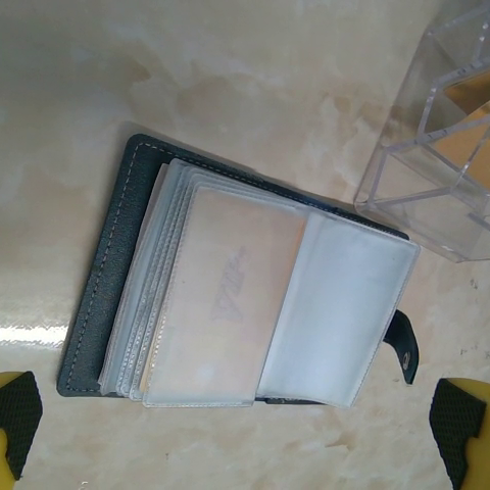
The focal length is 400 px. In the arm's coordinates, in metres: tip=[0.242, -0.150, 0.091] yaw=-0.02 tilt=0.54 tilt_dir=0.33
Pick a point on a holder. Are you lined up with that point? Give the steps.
Holder: pixel (102, 295)
Spot straight below the gripper: (145, 295)
Error right in the image ≈ -0.014 m
Error up in the image ≈ 0.000 m
Image right, in the arm's axes = (cos(yaw), sin(yaw)) = (cos(-0.02), sin(-0.02)) = (1.000, -0.020)
Image up, in the arm's axes = (-sin(yaw), cos(yaw)) = (0.020, 1.000)
Move = error right · image right + error up · image up = -0.014 · (1.000, -0.020) + 0.000 · (0.020, 1.000) = (-0.014, 0.000) m
Goal = tip + move = (0.242, -0.150) + (-0.014, 0.000) = (0.228, -0.150) m
Distance to move = √((-0.014)² + 0.000²) = 0.014 m
Lined up (within 0.02 m)? 0.014 < 0.02, so yes
